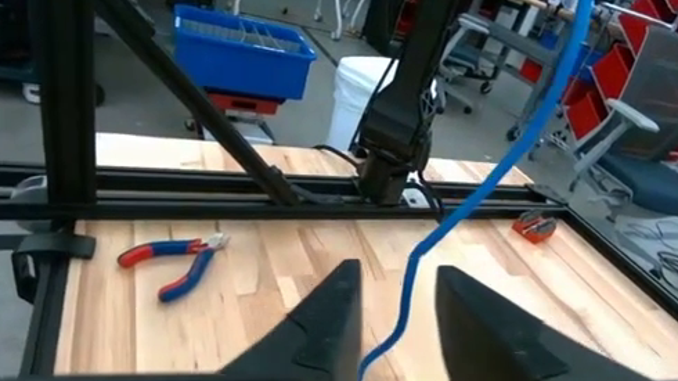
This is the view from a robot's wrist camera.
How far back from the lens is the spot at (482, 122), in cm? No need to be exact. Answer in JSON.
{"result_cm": 354}
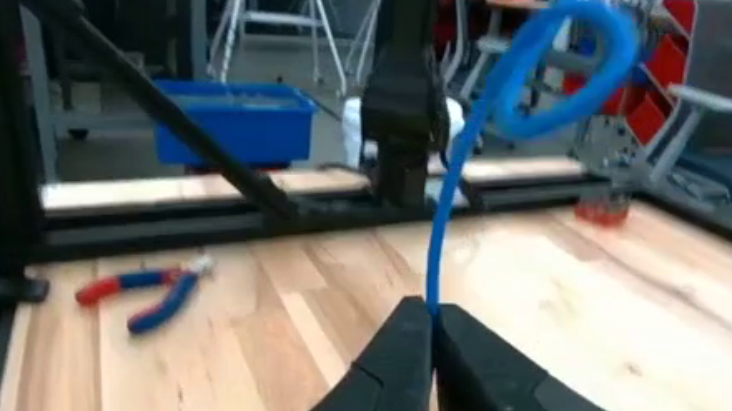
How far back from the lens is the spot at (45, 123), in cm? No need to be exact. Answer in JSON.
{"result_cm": 212}
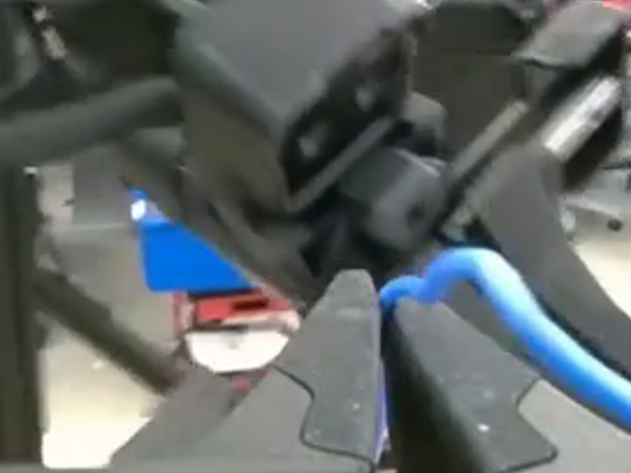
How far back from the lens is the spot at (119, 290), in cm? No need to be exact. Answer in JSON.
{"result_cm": 272}
